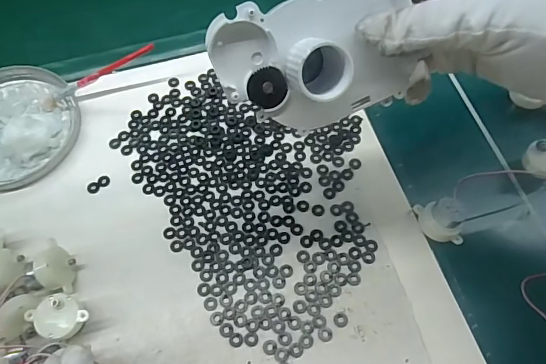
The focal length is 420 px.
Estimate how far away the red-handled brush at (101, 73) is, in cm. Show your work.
Edge pixels: (40, 108), (151, 43)
True size across the line of sight ~ 12.1 cm
Size in the image = sqrt((151 - 40)**2 + (108 - 43)**2) = 129 px
Distance from the camera = focal length * true size / size in the image = 420 * 12.1 / 129 = 39.4 cm
